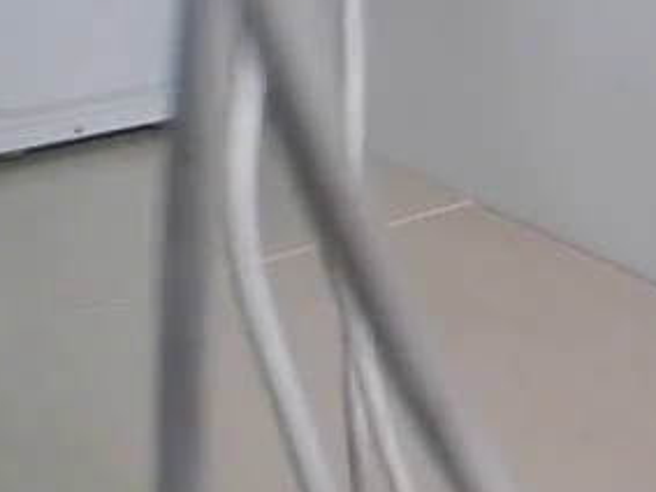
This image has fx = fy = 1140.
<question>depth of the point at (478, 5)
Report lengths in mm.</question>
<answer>~790mm</answer>
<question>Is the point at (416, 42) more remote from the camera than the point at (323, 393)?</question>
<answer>yes</answer>
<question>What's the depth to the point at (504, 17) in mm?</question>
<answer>~766mm</answer>
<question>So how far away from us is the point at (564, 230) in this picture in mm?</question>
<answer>~768mm</answer>
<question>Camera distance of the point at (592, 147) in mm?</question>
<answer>~714mm</answer>
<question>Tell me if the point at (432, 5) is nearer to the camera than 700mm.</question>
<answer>no</answer>
